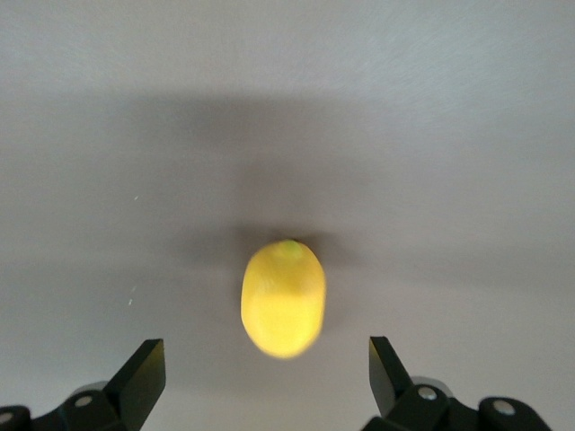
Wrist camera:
Prompt: Depth of the lemon from the viewer? I need it in cm.
Response: 23.0

Prompt: What gripper opening do I need for the lemon? I need it in cm.
Response: 5.7

Prompt: The lemon length? I need it in cm.
Response: 8.3

